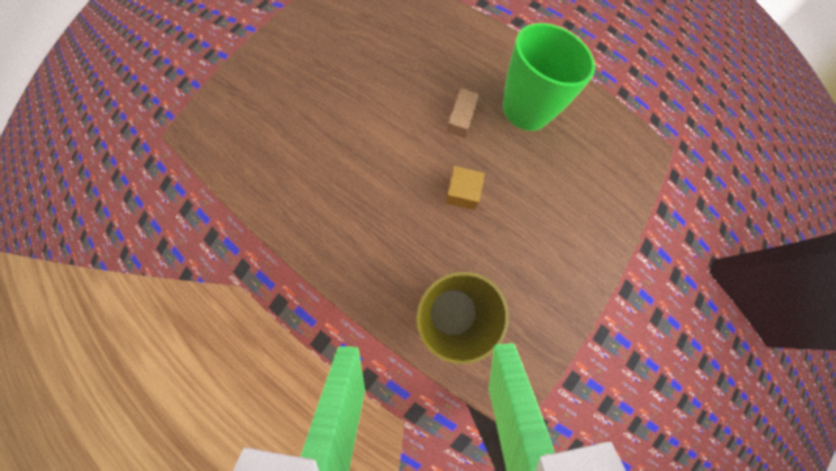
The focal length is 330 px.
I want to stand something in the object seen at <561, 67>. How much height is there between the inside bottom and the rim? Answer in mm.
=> 125
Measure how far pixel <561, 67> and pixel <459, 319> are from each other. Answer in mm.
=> 347
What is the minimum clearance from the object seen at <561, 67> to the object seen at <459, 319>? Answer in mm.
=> 209
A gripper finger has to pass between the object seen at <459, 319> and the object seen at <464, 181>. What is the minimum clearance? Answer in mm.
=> 93
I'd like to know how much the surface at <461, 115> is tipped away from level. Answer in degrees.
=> 0
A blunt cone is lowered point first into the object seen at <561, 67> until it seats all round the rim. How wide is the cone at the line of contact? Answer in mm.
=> 88
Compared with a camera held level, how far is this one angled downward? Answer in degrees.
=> 80
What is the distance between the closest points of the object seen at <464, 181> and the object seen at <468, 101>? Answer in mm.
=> 58
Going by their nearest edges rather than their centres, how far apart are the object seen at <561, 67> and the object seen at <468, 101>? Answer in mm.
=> 34
